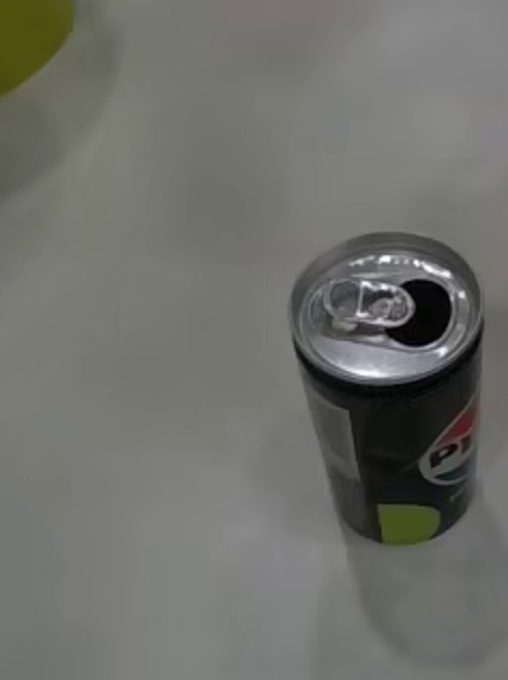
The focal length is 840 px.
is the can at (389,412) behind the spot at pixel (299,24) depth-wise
no
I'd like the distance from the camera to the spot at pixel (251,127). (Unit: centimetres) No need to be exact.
I'd estimate 45 centimetres.
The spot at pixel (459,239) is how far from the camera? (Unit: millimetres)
That's 372 millimetres.
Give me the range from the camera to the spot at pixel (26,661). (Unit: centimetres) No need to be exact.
About 29 centimetres.
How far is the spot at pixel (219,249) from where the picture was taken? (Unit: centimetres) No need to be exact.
Looks like 40 centimetres.
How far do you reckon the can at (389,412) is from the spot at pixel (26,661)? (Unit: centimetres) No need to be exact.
They're about 16 centimetres apart.
